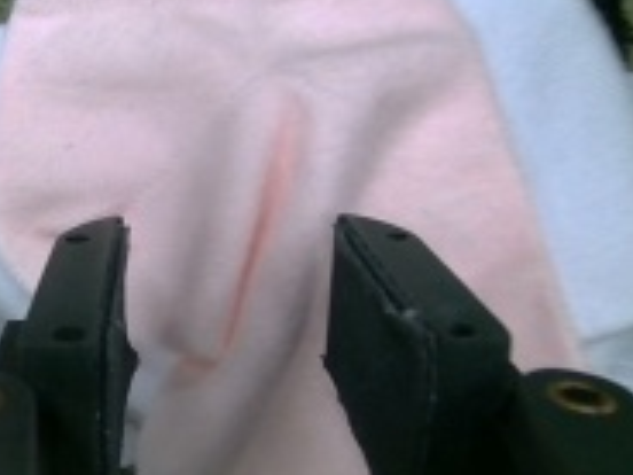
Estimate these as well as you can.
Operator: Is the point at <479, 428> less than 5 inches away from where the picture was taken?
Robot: Yes.
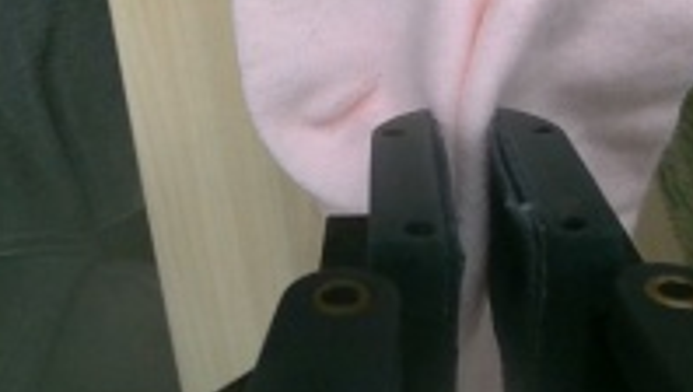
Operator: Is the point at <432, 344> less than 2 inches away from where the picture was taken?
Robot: No.
